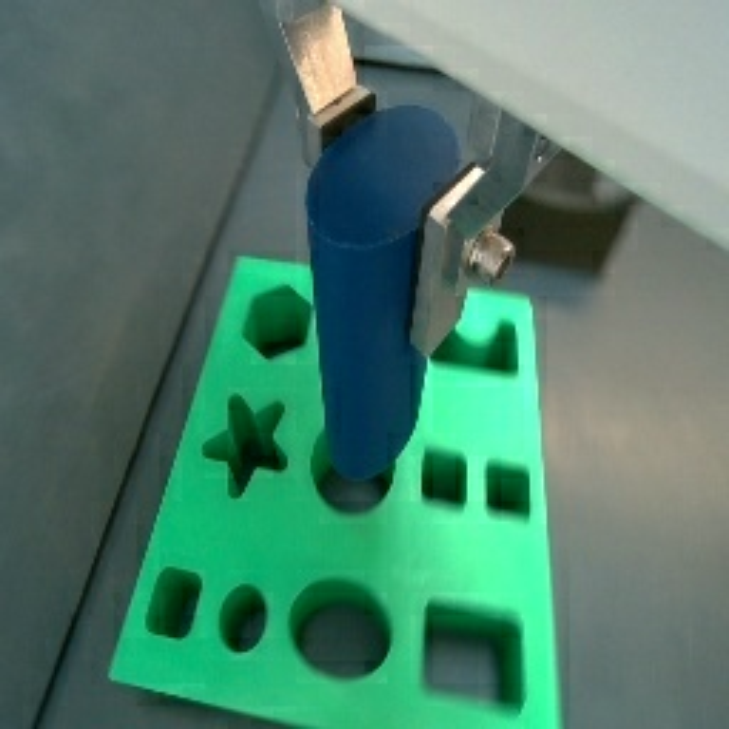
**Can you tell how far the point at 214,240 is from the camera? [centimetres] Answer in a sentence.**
The point at 214,240 appears at a camera distance of 43.8 cm.

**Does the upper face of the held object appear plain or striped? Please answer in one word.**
Plain

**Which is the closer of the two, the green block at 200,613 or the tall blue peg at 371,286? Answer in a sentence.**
In this photo, of the green block at 200,613 and the tall blue peg at 371,286, the one closer to the camera is the tall blue peg.

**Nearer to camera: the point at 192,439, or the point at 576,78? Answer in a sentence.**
Of the two, the point at 192,439 and the point at 576,78, the one nearest the camera is the point at 576,78.

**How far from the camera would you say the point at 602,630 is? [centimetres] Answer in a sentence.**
The distance from the camera to the point at 602,630 is 28.5 cm.

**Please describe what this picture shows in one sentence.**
A gripper is holding a blue peg above a green board that has holes of various shapes, resting on a dark grey surface.

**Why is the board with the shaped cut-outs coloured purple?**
The board with the shaped cut-outs is green, not purple.

